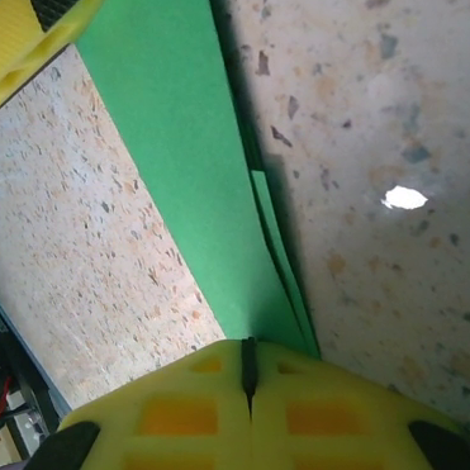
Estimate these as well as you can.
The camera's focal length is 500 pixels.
Tell me if the tool tip is pointed at the green paper at pixel column 150, row 46 with no more than 0.9 in of miss. no
Along the approach direction, how far is the green paper at pixel column 150, row 46 past the fingertips, in inches? Reply in plain English. The along-axis distance from the fingertips to the green paper at pixel column 150, row 46 works out to 0.7 in.
